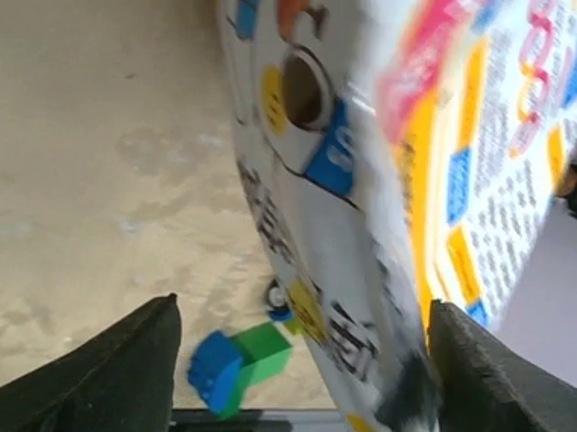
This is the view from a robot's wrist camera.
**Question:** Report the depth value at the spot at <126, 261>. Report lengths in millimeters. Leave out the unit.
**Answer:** 400

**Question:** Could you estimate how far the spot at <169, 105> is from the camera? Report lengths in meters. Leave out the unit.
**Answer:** 0.345

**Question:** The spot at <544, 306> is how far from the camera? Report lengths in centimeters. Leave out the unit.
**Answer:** 80.7

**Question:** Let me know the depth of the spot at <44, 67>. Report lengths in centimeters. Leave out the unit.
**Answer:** 28.8

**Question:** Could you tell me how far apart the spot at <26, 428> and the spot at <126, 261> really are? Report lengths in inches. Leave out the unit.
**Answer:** 12.9

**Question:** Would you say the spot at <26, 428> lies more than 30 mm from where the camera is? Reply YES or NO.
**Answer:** YES

